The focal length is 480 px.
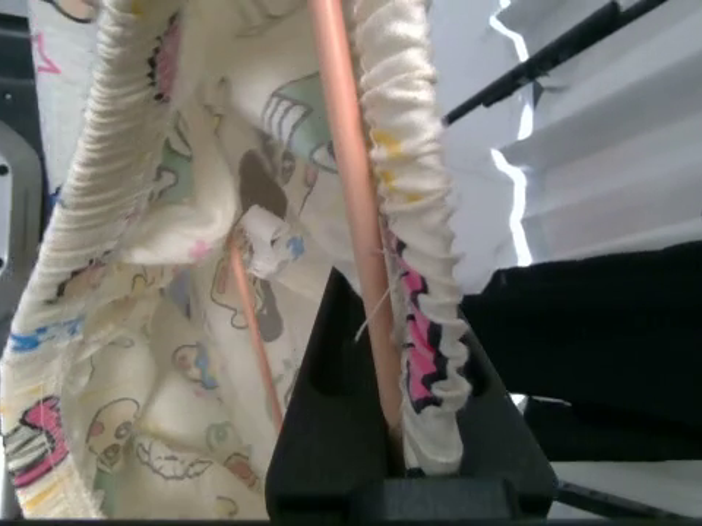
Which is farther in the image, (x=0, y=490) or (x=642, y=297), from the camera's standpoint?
(x=642, y=297)

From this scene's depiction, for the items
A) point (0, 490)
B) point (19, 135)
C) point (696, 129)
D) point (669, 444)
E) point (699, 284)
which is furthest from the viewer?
point (696, 129)

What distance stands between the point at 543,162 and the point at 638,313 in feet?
3.32

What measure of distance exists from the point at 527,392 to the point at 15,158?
606mm

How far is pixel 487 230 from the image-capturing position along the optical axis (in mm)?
1503

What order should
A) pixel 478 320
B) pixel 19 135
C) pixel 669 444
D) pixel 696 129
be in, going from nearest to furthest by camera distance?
pixel 19 135, pixel 669 444, pixel 478 320, pixel 696 129

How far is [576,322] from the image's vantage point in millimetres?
673

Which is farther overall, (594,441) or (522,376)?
(522,376)

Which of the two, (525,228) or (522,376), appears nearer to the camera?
(522,376)

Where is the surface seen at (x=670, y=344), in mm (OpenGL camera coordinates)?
(361, -92, -534)

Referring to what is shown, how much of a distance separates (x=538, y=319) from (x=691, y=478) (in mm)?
660

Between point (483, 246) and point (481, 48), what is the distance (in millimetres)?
701

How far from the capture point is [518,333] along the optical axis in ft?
2.42

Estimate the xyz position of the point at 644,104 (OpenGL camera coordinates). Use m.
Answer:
(0.759, 0.411, -1.224)

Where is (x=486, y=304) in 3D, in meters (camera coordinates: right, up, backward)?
(0.252, -0.078, -0.881)

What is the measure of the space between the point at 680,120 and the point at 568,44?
0.60 metres

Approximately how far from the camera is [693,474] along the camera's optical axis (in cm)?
101.8

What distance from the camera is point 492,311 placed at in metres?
0.84

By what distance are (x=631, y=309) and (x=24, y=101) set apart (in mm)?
696

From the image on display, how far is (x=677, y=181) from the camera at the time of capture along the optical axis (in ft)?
3.76

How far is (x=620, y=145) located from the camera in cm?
130.5

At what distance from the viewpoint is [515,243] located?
1.54m

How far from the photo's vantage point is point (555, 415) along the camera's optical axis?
0.56 meters
